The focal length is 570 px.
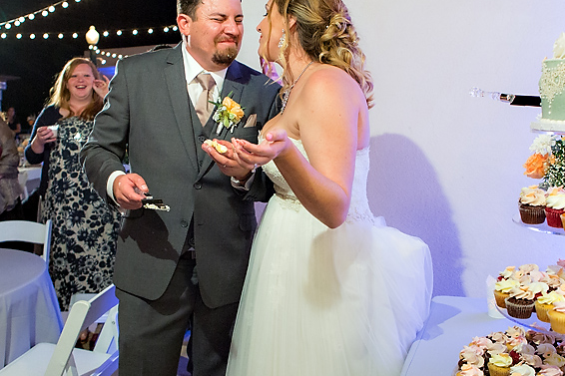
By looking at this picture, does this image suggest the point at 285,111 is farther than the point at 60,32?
No

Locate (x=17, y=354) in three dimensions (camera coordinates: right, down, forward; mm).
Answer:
(-1259, 790, 2826)

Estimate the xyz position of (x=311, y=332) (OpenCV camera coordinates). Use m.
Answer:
(0.09, 0.46, 1.84)

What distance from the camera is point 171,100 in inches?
87.0

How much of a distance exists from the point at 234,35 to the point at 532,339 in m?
1.51

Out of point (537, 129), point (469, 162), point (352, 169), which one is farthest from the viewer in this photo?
point (469, 162)

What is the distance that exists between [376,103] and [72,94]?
7.12 ft

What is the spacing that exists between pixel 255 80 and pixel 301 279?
0.91 m

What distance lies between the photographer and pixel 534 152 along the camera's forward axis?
75.8 inches

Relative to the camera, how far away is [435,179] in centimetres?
292

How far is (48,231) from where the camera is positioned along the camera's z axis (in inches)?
136

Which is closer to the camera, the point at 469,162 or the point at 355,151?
the point at 355,151

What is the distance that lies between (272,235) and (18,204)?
2.73 m

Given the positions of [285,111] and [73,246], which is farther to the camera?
[73,246]

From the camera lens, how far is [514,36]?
267 centimetres

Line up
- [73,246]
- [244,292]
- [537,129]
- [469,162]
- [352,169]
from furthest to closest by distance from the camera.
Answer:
[73,246] → [469,162] → [244,292] → [352,169] → [537,129]

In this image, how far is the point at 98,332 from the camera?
4.08m

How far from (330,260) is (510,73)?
1.48 meters

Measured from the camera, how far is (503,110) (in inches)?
109

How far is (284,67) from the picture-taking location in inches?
81.0

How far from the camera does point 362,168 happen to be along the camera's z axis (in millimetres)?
2017

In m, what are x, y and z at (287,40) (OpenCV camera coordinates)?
(0.02, -0.52, 2.00)

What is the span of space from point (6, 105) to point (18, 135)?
8.5 inches
